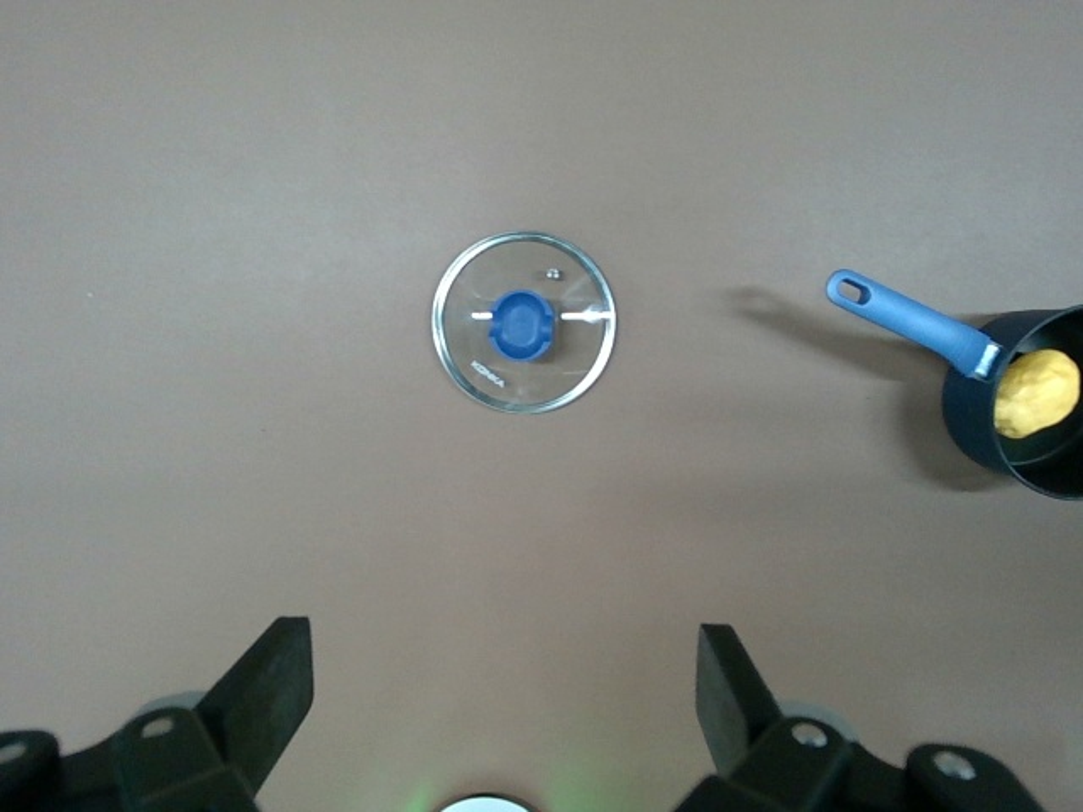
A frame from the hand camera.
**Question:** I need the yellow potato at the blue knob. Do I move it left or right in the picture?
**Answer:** left

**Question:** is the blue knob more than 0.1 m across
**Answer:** no

